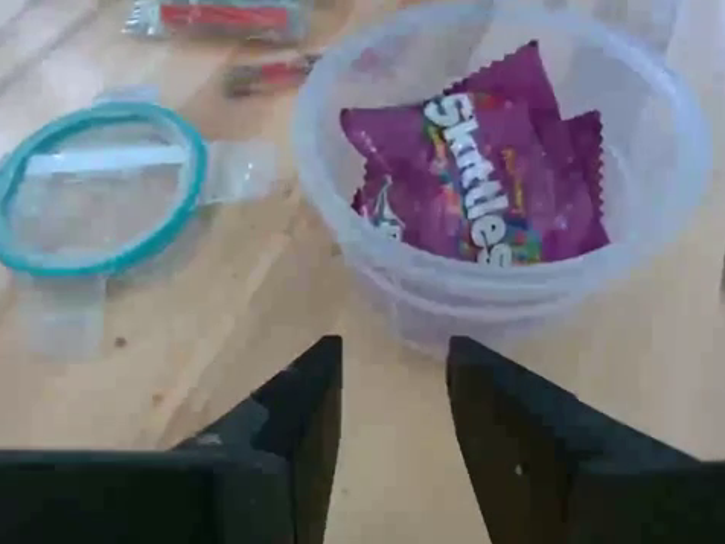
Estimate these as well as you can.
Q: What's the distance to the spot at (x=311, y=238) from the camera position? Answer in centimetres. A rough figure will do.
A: Close to 21 cm.
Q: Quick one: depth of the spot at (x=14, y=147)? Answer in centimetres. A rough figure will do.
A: 25 cm.
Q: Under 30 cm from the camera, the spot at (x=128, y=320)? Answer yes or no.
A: yes
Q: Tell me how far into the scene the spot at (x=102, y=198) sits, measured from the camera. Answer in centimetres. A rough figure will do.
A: That's 23 cm.
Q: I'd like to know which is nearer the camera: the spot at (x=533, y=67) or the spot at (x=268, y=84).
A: It looks like the spot at (x=533, y=67) is nearer.
